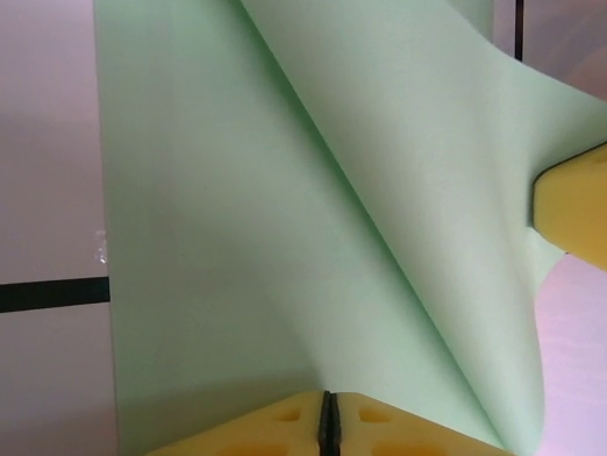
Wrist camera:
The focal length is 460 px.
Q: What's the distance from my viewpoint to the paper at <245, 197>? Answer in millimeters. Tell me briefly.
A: That's 84 mm.
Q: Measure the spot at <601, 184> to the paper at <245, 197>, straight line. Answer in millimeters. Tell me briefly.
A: It's about 69 mm.
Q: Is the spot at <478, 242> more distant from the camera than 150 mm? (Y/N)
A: N
